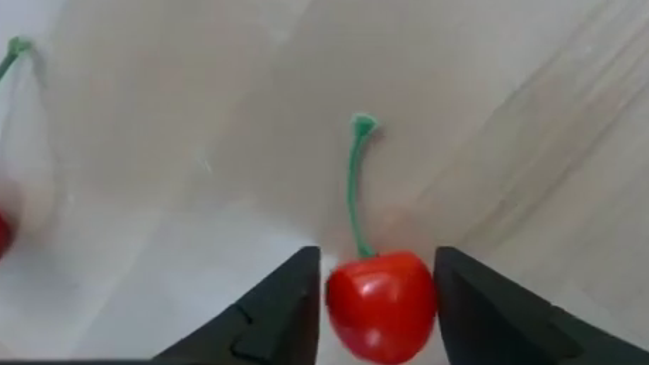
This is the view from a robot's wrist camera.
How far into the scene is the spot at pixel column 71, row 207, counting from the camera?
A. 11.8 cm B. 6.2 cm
A

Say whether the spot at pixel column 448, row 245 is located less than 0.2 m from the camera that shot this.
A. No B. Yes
B

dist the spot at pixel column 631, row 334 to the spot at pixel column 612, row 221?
3.2 cm

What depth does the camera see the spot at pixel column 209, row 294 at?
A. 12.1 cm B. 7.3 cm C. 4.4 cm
A

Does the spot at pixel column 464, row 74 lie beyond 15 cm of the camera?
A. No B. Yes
A

